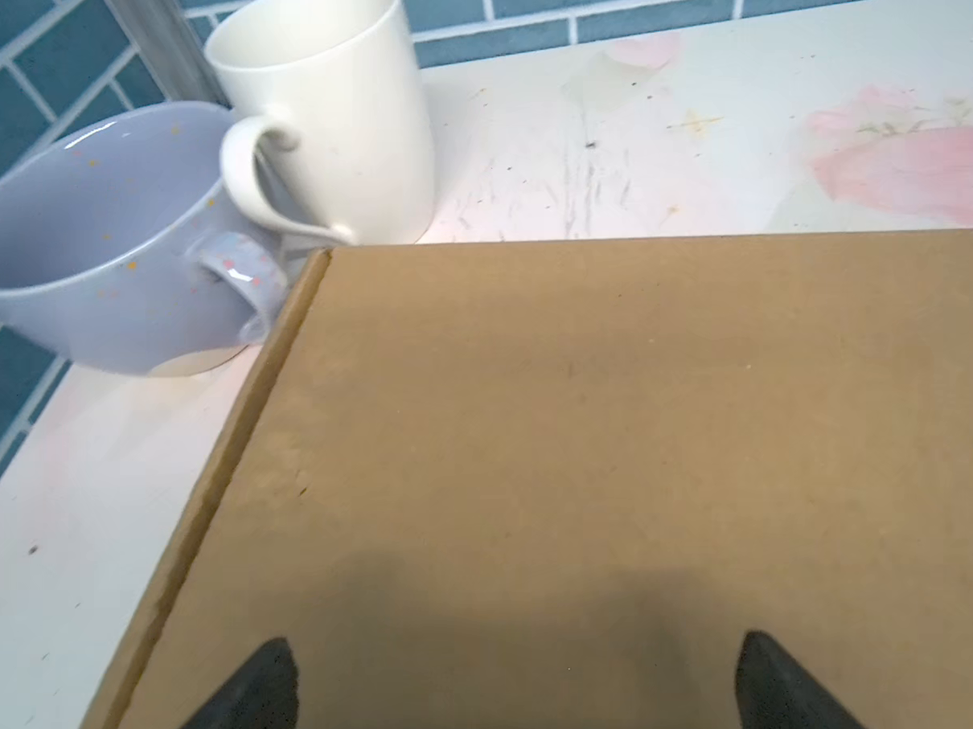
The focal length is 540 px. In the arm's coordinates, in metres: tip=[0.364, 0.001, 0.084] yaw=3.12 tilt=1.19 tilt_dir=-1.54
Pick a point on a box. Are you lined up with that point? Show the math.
Box: pixel (679, 444)
Where the gripper would land if lowered straight down: (522, 691)
Gap right in the image: about 0.043 m
Gap up in the image: about 0.050 m
Image right, in the arm's axes = (cos(yaw), sin(yaw)) = (cos(3.12), sin(3.12)) = (-1.000, 0.022)
Image up, in the arm's axes = (-sin(yaw), cos(yaw)) = (-0.022, -1.000)
Move = gap right * image right + gap up * image up = 0.043 * (-1.000, 0.022) + 0.050 * (-0.022, -1.000) = (-0.044, -0.049) m
Target = tip + move = (0.364, 0.001) + (-0.044, -0.049) = (0.320, -0.048) m
Distance to move = sqrt((-0.044)^2 + (-0.049)^2) = 0.066 m
Lined up (within 0.02 m)? 0.066 >= 0.02, so no
